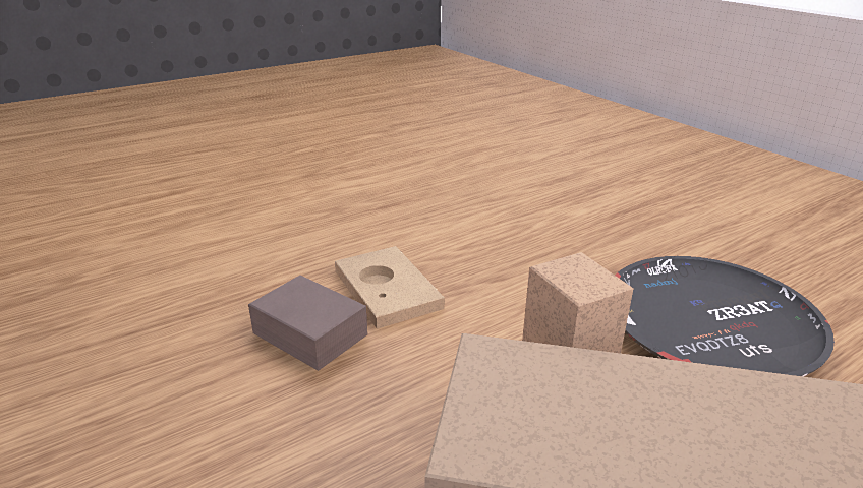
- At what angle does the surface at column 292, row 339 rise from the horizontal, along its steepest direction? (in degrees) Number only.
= 90
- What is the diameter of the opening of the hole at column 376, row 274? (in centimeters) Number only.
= 2.5
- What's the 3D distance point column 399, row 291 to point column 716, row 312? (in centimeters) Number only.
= 21.1
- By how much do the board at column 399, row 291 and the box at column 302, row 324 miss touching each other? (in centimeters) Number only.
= 0.9
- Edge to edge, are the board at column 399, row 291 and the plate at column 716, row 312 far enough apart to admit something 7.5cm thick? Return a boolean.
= True
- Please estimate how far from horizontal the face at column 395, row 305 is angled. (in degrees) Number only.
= 1
